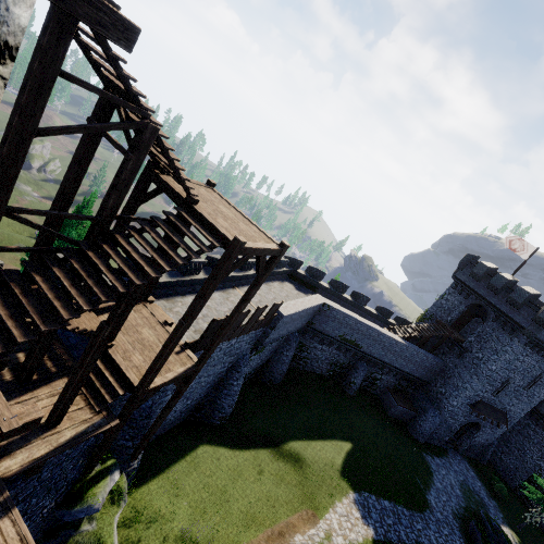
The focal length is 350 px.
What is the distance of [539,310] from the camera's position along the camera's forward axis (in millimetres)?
30609

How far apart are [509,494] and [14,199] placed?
3448 inches

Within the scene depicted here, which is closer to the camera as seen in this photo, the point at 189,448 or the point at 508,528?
the point at 189,448

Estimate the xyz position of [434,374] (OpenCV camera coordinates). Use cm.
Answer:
(1659, 1050, 3611)

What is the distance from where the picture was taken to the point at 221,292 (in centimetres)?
2172

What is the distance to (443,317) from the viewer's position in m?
38.6

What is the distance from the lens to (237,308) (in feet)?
41.6

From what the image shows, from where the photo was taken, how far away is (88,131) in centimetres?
637

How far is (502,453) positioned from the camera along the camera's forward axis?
41.1m

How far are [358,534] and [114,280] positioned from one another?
69.0 ft

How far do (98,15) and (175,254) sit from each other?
204 inches

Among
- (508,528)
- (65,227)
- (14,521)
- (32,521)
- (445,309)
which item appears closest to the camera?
(14,521)

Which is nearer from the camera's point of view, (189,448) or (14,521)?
(14,521)

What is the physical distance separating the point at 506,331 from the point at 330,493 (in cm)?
2250

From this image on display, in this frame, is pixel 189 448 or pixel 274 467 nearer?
pixel 189 448

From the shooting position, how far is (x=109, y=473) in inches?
517

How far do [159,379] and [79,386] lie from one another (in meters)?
3.28

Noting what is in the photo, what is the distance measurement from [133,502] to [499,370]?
3215 centimetres

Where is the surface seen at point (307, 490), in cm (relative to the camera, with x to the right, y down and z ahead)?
(213, 1331, 2149)

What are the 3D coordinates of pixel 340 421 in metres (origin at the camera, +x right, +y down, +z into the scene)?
(5.58, 12.35, 29.08)

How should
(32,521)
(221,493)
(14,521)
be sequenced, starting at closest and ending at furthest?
(14,521), (32,521), (221,493)

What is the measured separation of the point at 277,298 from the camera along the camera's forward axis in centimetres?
2642

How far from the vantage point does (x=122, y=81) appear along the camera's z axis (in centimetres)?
631
